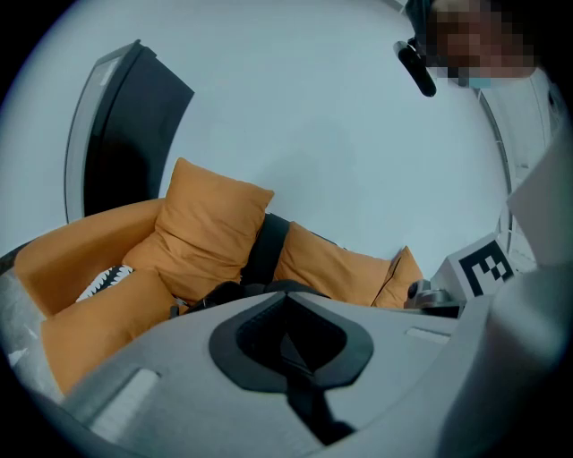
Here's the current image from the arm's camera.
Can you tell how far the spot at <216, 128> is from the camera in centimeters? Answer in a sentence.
The camera is 49.0 cm from the spot at <216, 128>.
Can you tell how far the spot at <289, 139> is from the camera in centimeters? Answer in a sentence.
The camera is 51.9 cm from the spot at <289, 139>.
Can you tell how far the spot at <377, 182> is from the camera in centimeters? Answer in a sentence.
The camera is 56.9 cm from the spot at <377, 182>.
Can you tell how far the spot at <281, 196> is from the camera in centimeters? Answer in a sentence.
The camera is 59.1 cm from the spot at <281, 196>.
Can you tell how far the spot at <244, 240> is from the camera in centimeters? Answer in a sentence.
The camera is 46.0 cm from the spot at <244, 240>.
